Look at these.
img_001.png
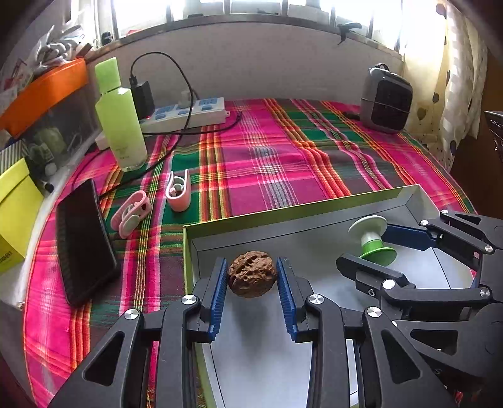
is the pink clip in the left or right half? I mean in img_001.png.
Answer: left
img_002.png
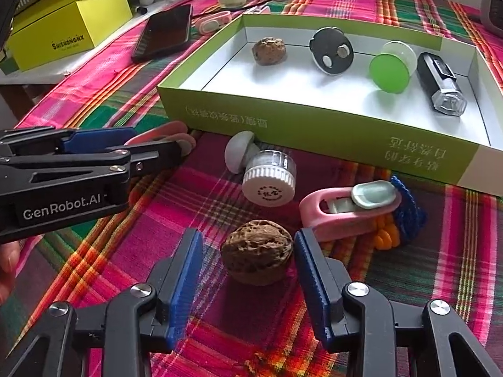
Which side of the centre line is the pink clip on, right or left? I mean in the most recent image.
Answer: right
